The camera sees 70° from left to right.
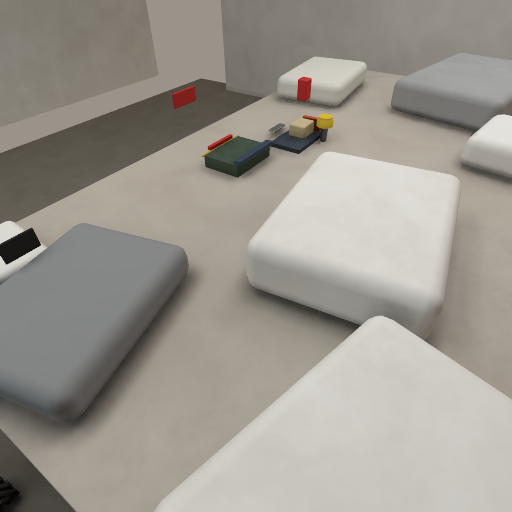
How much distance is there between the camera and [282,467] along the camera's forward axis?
44.5 centimetres

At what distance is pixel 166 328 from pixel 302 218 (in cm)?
37.9

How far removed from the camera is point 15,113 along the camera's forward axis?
12.410ft

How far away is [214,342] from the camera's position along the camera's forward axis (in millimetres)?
740

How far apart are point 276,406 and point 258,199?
74.2 cm

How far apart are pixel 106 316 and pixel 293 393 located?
1.230 ft

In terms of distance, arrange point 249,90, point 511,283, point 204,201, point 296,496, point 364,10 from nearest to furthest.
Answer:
point 296,496 → point 511,283 → point 204,201 → point 364,10 → point 249,90

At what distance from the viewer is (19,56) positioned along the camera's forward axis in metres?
3.63

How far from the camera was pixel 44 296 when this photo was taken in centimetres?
71.9

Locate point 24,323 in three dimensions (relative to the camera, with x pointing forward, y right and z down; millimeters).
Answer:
(669, -422, 123)

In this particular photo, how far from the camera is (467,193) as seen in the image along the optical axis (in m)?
1.15

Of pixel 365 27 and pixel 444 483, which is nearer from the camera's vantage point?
pixel 444 483

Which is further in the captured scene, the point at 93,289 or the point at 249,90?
the point at 249,90

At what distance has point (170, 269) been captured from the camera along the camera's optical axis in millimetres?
793

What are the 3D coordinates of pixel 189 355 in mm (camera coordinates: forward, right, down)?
(718, -130, 195)

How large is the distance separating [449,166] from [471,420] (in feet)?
3.42

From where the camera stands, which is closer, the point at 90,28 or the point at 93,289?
the point at 93,289

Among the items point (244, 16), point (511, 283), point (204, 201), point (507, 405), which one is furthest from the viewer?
point (244, 16)

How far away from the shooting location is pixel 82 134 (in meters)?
3.55

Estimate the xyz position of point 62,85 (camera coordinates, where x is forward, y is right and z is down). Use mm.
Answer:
(4065, -2145, -1890)

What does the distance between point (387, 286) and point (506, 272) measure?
0.42 m

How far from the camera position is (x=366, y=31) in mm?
3306

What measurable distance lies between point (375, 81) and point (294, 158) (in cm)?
107.6
